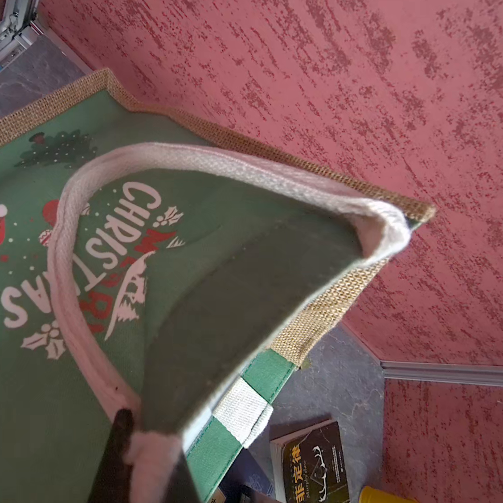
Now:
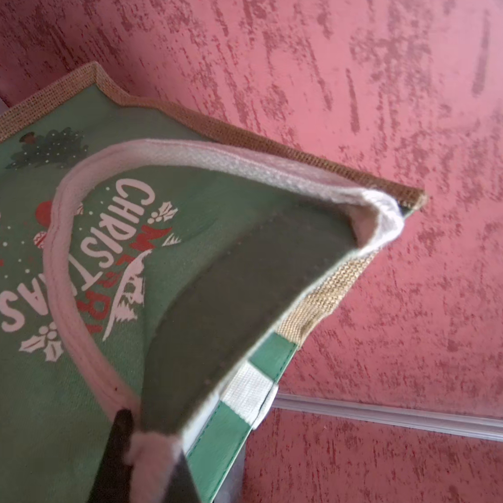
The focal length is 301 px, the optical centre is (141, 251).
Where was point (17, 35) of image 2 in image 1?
[114, 24]
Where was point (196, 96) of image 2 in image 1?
[269, 19]
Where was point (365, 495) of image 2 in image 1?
out of view
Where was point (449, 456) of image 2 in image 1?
out of view
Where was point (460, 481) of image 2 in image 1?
out of view
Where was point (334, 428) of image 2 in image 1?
out of view
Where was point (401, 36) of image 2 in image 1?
out of view
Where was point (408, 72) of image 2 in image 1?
out of view
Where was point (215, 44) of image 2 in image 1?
out of view
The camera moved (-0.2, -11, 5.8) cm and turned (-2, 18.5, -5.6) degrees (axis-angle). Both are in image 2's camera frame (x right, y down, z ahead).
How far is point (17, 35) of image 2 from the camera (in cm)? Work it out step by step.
Match in image 1: (114, 24)
Lens distortion: small, but non-square pixels can throw off triangulation
Depth ~ 36.3 cm
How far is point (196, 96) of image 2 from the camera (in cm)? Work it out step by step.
Match in image 1: (269, 19)
Lens distortion: small, but non-square pixels can throw off triangulation
Depth ~ 34.6 cm
